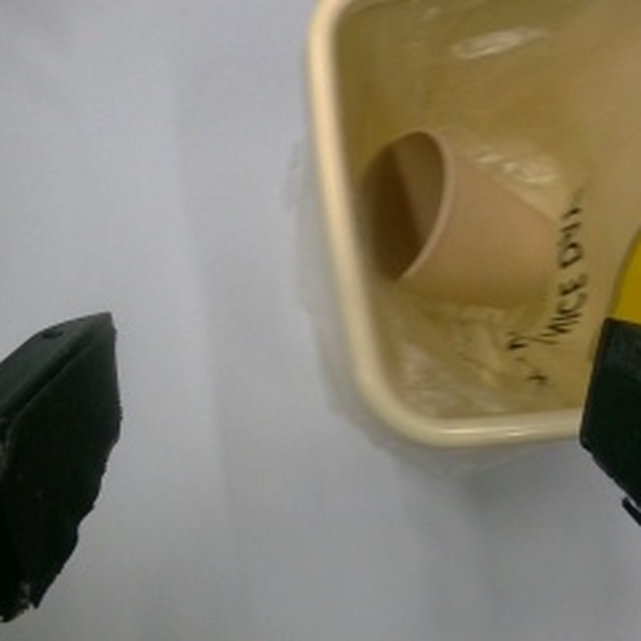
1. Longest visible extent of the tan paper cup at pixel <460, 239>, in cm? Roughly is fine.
10 cm
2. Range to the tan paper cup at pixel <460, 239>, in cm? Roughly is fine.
24 cm
